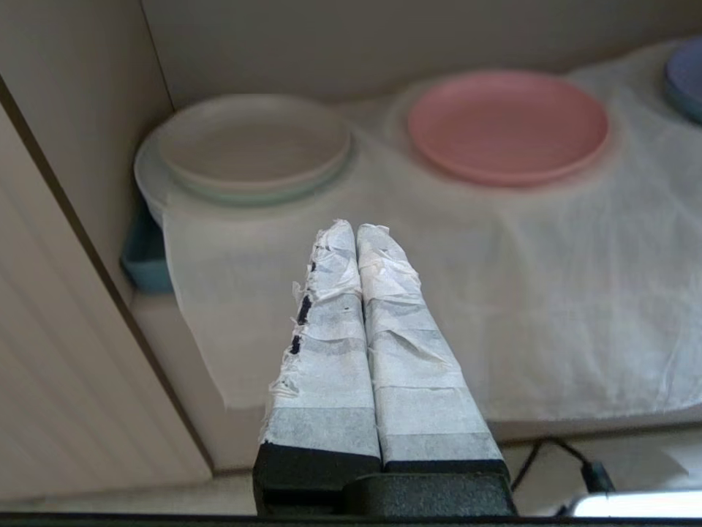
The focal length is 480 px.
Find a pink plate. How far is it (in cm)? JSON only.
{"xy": [510, 129], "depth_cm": 50.3}
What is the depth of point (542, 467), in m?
0.666
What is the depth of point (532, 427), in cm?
64.9
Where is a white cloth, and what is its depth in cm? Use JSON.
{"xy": [602, 277], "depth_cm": 44.5}
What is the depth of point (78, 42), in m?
0.394
